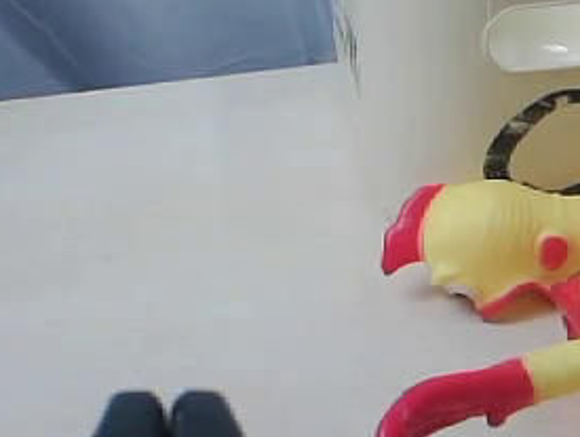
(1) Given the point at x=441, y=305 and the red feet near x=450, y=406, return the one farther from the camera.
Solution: the point at x=441, y=305
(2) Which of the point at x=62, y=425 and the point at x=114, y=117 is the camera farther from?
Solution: the point at x=114, y=117
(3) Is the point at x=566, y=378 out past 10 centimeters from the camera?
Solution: yes
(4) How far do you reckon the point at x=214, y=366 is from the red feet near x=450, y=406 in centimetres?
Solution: 15.3 centimeters
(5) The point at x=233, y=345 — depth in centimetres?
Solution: 44.1 centimeters
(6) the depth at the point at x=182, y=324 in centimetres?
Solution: 45.5 centimeters
